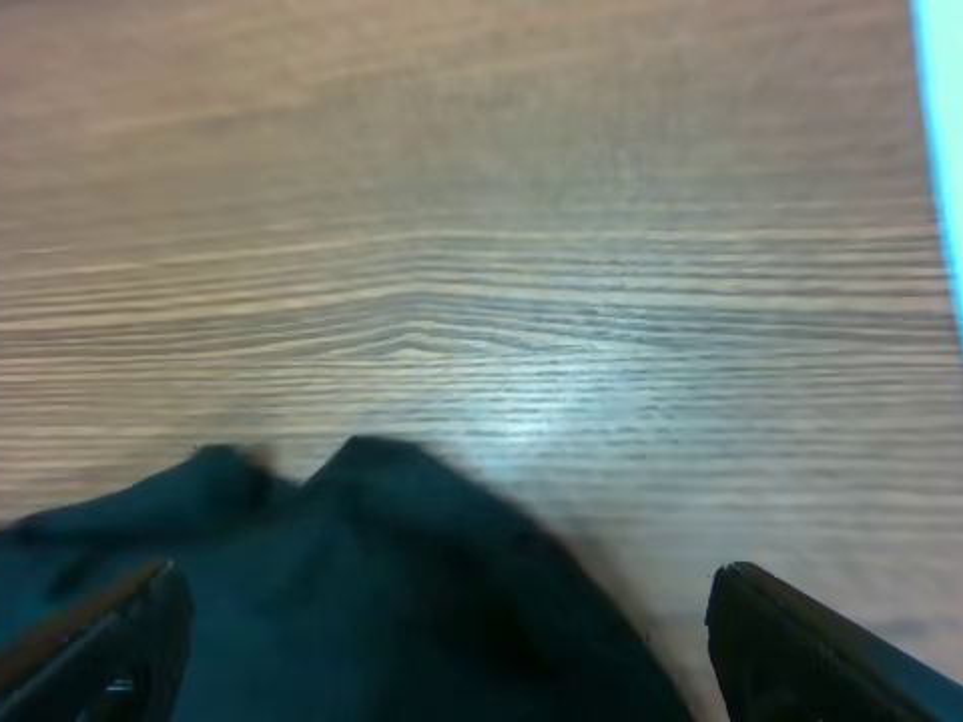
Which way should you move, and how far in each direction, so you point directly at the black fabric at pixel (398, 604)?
Translate 1.5 centimeters to the left and 7.8 centimeters down.

